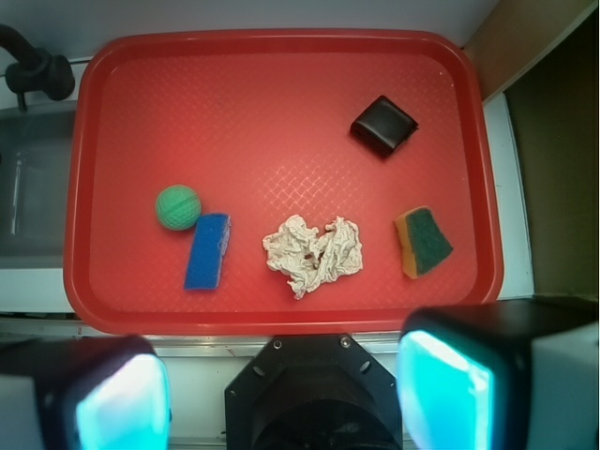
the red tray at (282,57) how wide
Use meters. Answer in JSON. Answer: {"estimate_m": 0.407}
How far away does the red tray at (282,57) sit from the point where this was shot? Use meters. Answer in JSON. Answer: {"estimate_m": 0.312}
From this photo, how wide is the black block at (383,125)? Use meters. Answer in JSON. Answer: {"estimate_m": 0.046}
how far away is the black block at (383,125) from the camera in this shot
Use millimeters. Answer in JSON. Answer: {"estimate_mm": 285}
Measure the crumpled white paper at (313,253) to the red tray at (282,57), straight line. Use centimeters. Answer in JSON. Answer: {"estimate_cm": 20.3}
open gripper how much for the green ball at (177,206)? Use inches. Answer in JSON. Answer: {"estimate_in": 1.5}
